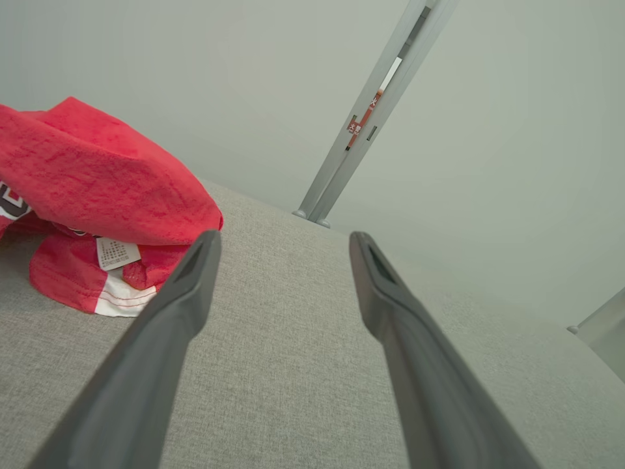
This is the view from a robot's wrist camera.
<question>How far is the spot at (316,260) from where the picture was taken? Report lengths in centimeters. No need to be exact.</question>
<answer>40cm</answer>
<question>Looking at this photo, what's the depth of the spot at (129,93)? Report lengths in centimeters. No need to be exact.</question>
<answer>61cm</answer>
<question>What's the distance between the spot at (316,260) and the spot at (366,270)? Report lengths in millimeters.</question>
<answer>306mm</answer>
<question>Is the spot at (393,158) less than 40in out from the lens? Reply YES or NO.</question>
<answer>YES</answer>
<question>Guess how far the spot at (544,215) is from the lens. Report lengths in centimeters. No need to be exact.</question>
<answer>86cm</answer>
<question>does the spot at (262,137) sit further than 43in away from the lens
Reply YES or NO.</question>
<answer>NO</answer>
